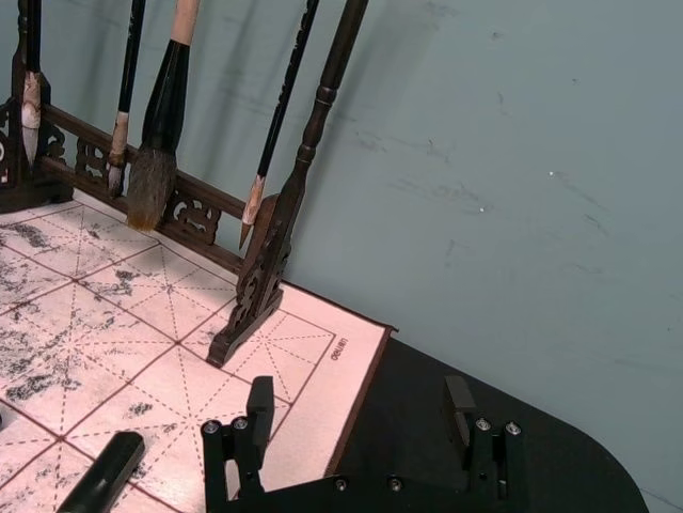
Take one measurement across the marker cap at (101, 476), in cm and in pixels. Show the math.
Actual size ~ 1.9 cm
Endpoints: (90, 467), (121, 491)
Size in pixels = sqrt((121 - 90)**2 + (491 - 467)**2) = 39 px
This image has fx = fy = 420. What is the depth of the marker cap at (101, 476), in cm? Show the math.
Distance = focal length * actual size / size in pixels = 420 * 1.9 / 39 = 20.5 cm
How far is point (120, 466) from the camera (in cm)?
20.8
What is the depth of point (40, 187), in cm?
39.0
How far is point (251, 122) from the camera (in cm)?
40.0
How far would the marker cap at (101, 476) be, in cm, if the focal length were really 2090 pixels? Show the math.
Distance = focal length * actual size / size in pixels = 2090 * 1.9 / 39 = 101.8 cm
